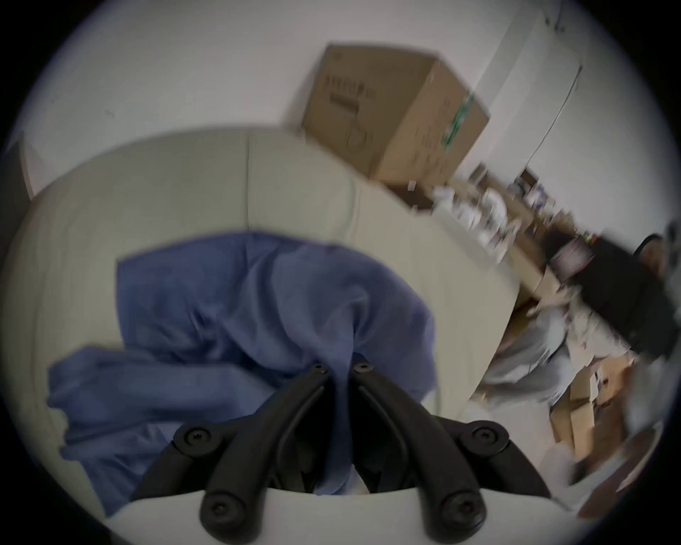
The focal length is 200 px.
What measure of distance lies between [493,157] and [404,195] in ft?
7.039

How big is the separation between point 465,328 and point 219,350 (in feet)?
1.316

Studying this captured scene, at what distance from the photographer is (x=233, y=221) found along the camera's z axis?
30.4cm

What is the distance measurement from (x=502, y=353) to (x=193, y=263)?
3.151 feet

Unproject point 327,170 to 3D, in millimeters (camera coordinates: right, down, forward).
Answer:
(-40, -304, 542)

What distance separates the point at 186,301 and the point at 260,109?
95.0cm

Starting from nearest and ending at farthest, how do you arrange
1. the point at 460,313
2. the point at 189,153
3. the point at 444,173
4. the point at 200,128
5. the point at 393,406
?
the point at 393,406
the point at 460,313
the point at 189,153
the point at 200,128
the point at 444,173

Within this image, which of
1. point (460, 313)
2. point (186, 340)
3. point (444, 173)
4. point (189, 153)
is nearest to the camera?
point (186, 340)

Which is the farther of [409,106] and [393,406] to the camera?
[409,106]

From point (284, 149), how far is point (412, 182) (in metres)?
0.508

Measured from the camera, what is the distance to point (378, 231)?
1.398ft

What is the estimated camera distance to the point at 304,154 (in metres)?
0.577

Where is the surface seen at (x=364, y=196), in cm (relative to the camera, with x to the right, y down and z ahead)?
(6.3, -20.4, 50.8)

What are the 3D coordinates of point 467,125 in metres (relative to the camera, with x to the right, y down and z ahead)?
(0.509, -0.597, 0.558)

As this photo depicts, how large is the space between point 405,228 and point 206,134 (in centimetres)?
74.7

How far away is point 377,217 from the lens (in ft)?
1.510

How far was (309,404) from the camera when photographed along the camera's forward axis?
0.222 ft

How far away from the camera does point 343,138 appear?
0.635 metres

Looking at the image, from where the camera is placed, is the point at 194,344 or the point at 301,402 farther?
the point at 194,344

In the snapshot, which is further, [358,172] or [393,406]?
[358,172]

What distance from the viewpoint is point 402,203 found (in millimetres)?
571

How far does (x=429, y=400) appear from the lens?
0.225 metres

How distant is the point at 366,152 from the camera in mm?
579
